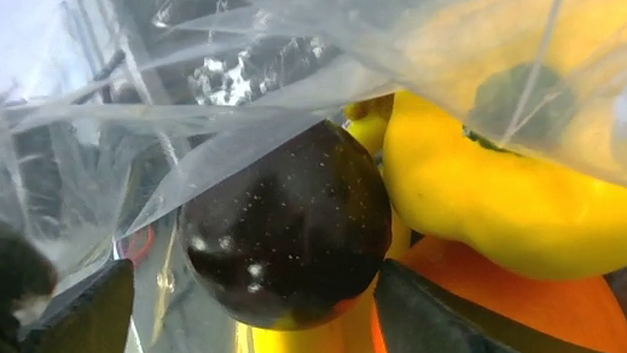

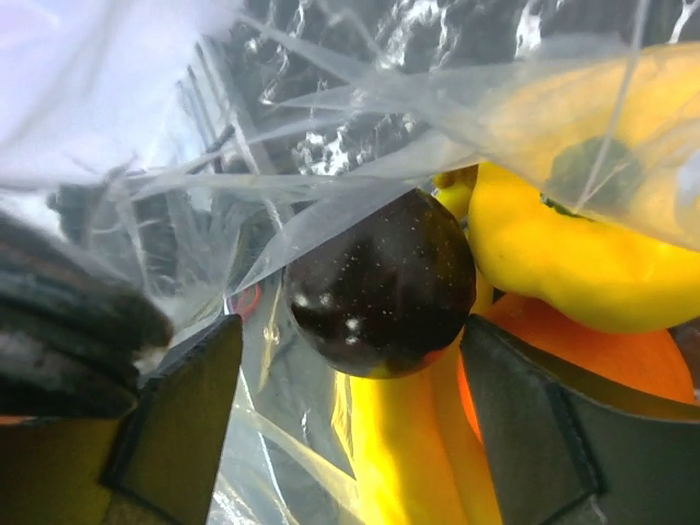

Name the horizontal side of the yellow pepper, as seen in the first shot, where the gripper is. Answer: left
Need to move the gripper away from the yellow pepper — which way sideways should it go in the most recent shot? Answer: left
